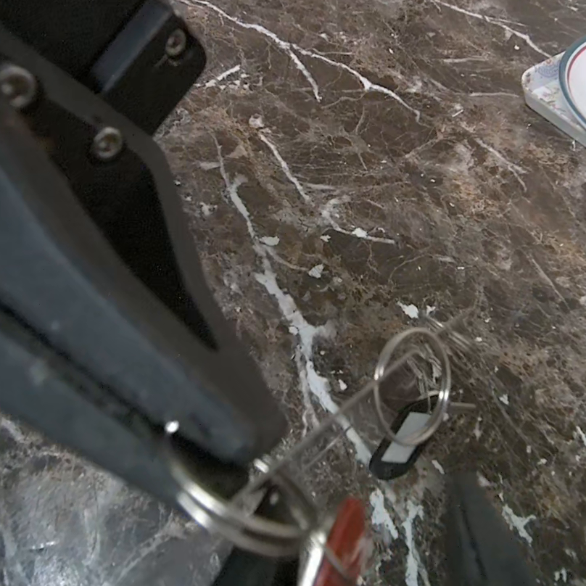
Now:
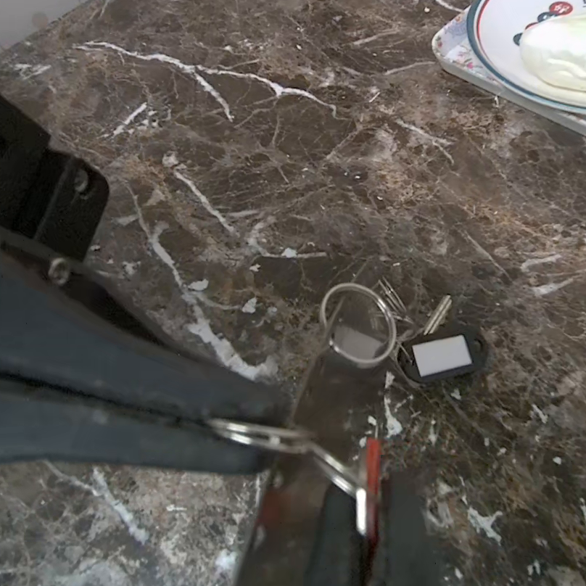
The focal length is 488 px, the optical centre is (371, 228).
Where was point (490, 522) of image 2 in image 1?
[523, 523]
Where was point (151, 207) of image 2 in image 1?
[233, 160]
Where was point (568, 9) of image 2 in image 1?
out of view
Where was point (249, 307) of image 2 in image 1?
[315, 271]
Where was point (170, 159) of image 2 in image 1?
[257, 121]
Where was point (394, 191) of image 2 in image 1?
[466, 201]
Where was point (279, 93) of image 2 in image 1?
[367, 88]
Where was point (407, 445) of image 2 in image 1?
[452, 434]
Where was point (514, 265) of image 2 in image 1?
[573, 296]
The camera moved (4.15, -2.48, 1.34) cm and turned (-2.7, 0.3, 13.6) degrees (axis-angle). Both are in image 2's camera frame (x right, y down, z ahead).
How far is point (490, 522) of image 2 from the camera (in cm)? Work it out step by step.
In image 1: (523, 523)
Lens distortion: small, but non-square pixels can throw off triangulation
Depth by eye: about 21.0 cm
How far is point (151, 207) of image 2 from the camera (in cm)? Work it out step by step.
In image 1: (233, 160)
Lens distortion: small
Without the rotation = (233, 160) rotated by (2.7, -0.3, -13.6) degrees = (214, 172)
Shift in x = 214 - 151 = 63 px
Pixels from centre = 214 - 371 = -157 px
Depth = (focal length * move right - pixels from centre * move ahead) / shift = (488 * 4.15 - (-157) * 1.34) / 63 = (2025.2 - (-210.38)) / 63 = 2235.58 / 63 = 35.5 cm
